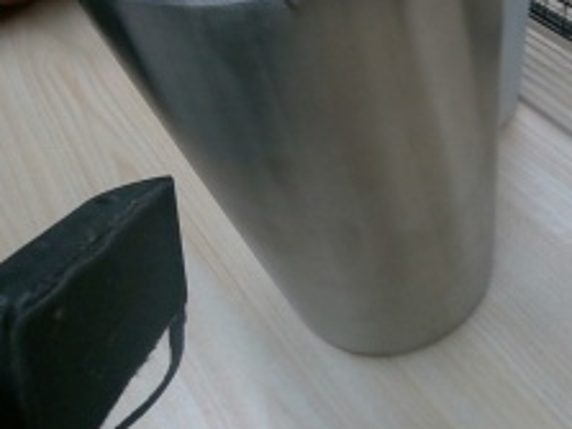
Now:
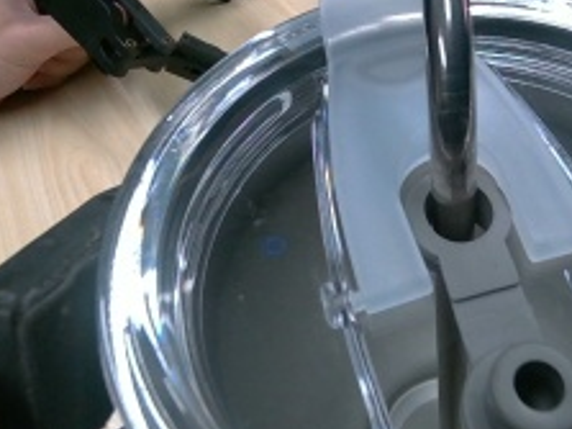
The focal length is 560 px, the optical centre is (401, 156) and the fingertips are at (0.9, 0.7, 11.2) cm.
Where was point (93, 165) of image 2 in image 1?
[67, 62]
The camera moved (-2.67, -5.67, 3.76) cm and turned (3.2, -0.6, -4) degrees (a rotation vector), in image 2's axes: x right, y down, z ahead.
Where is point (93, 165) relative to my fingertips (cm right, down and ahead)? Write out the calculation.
In image 1: (67, 62)
Lens distortion: small
With the camera's turn undone = (67, 62) rotated by (-3.2, 0.6, 4) degrees = (84, 72)
Disparity in y = 72 - 165 = -93 px
Pixels from centre = 72 - 156 = -84 px
Depth = (focal length × move down - pixels from centre × move ahead) / disparity = (560 × (-5.67) - (-84) × 3.76) / (-93) = (-3175.2 - (-315.84)) / (-93) = -2859.36 / (-93) = 30.7 cm
Right of the camera ≈ -17.0 cm
Down from the camera ≈ 0.5 cm
Offset = (right, down, depth) - fingertips = (-17.0, 0.5, 30.7) - (0.9, 0.7, 11.2) = (-17.9, -0.2, 19.5) cm
Would the fingertips close on that exact spot? no
